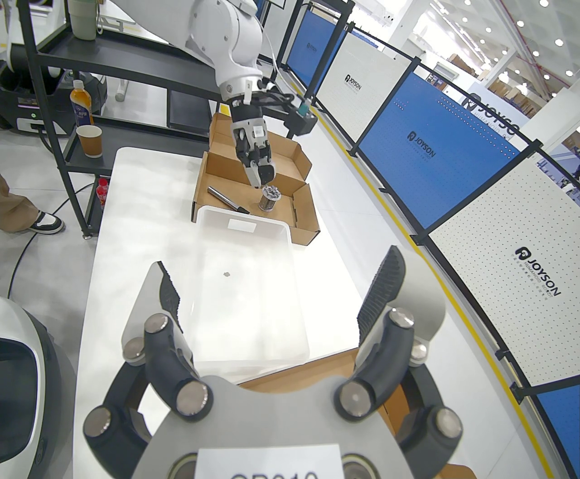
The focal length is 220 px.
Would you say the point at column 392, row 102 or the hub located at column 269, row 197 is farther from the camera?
point at column 392, row 102
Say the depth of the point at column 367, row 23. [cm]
342.1
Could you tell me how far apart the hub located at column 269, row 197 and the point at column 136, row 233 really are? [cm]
30.5
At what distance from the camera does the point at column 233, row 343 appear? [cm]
38.3
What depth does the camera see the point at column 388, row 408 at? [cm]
40.3
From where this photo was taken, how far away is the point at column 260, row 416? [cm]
5.4
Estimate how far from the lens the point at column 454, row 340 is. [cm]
136.9
